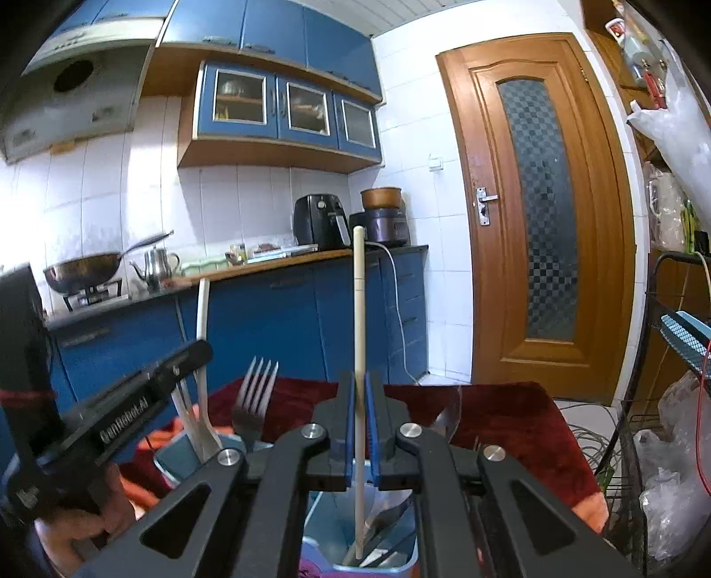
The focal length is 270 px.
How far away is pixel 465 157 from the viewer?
109.3 centimetres

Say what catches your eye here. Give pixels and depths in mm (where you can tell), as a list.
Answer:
- metal fork (256, 400): 176 mm
- pale wooden chopstick (359, 311)
- white fork (202, 320): 182 mm
- dark red patterned cloth (511, 423): 286 mm

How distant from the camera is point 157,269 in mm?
856

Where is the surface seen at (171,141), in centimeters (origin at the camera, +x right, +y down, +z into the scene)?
(-85.0, -77.0, 86.1)

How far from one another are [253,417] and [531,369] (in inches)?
53.45

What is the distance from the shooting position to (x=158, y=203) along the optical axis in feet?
2.899

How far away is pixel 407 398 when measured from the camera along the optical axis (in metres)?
0.390

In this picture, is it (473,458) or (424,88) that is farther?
(424,88)

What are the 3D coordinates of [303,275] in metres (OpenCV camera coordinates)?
(-0.177, -0.110, 0.896)

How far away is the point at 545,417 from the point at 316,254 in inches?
32.31

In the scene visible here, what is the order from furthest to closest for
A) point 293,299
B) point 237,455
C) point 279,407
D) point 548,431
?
point 293,299 > point 279,407 > point 548,431 > point 237,455

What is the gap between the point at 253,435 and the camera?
168 millimetres

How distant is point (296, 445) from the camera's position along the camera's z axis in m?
0.072

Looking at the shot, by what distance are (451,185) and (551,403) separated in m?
1.250

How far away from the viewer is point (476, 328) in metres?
1.302

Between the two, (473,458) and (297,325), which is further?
(297,325)

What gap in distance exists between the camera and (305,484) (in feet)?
0.208

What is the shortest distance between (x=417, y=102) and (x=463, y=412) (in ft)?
5.231
